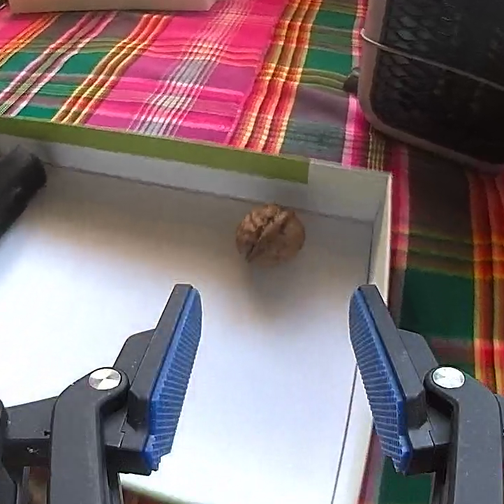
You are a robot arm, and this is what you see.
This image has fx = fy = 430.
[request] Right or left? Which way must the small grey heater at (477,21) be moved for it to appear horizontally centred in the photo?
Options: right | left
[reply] left
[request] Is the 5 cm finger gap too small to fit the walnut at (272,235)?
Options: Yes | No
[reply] No
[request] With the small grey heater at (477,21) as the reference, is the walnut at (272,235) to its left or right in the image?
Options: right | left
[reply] left
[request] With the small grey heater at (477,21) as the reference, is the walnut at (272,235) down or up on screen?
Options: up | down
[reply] down
